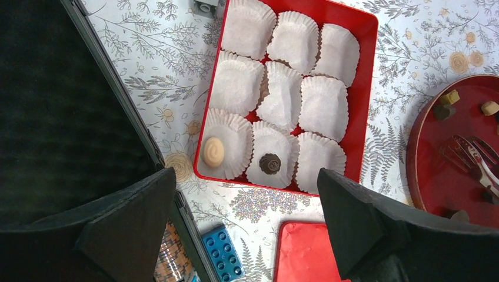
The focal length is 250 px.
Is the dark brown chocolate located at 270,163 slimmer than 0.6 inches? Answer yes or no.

No

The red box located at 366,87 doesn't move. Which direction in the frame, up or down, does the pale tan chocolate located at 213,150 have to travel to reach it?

up

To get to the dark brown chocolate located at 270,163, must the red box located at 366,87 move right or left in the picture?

left

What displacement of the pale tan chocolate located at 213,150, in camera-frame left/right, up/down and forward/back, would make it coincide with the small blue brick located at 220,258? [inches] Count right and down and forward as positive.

(+0.4, +5.3, -0.4)

